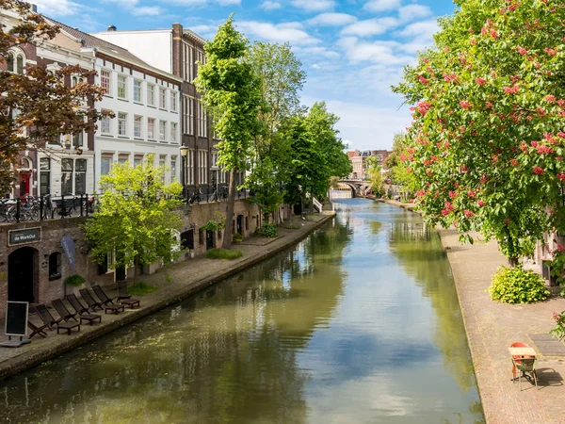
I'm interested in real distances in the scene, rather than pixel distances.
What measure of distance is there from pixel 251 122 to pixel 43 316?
66.9 ft

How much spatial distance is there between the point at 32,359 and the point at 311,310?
11.5 m

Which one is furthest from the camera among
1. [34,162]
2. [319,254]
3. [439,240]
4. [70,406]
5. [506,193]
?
[439,240]

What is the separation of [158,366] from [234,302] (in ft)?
29.0

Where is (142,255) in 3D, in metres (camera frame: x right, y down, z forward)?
(-5.67, 1.78, 23.72)

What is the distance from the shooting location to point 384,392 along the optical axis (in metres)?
14.7

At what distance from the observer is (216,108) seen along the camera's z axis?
3628 cm

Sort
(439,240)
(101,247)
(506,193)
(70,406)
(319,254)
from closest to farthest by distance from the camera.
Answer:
1. (506,193)
2. (70,406)
3. (101,247)
4. (319,254)
5. (439,240)

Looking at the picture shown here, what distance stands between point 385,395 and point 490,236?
8.50 metres

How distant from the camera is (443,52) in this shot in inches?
585

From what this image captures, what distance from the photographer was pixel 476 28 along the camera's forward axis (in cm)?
2561

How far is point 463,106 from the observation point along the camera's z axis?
1034cm

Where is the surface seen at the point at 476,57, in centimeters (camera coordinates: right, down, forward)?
(449, -360, 1357)

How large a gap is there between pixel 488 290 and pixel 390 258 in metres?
16.1

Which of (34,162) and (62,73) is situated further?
(34,162)

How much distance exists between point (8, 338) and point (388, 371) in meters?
11.1

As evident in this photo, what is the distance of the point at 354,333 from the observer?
67.1 feet

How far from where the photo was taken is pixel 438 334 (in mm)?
20203

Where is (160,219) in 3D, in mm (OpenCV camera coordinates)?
(-5056, 293, 24234)

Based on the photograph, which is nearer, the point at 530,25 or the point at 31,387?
the point at 530,25

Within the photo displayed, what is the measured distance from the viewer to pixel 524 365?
42.9 feet

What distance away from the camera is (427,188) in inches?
611
